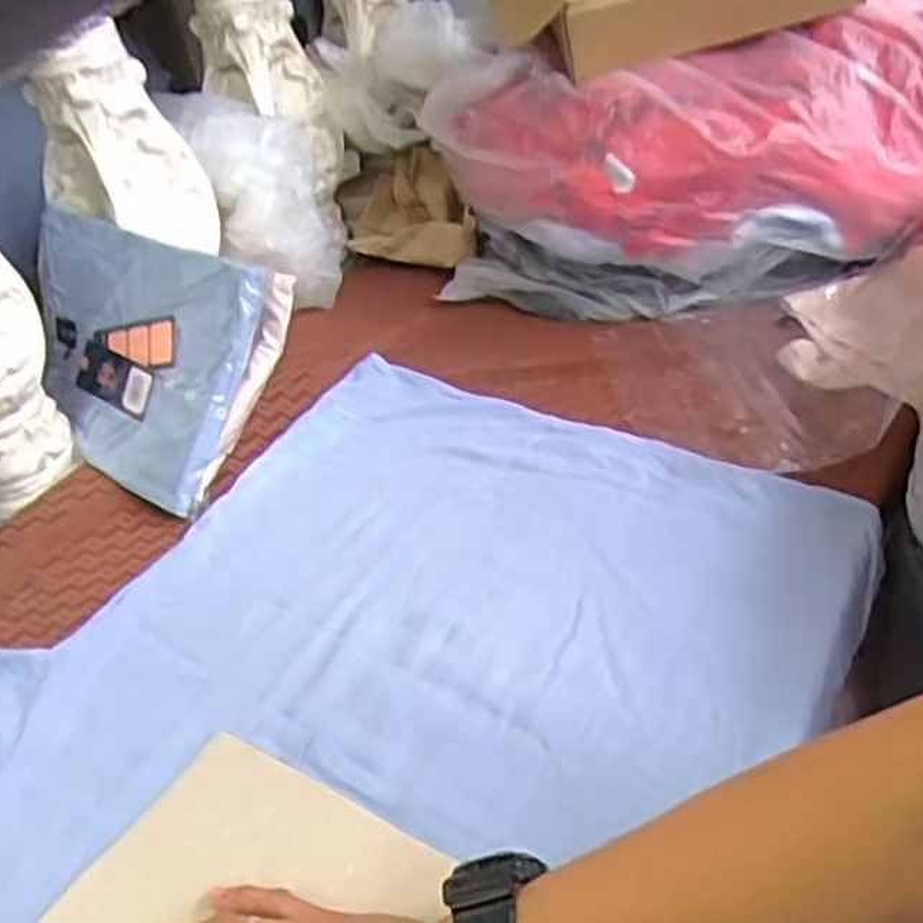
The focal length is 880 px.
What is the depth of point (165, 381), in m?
0.74
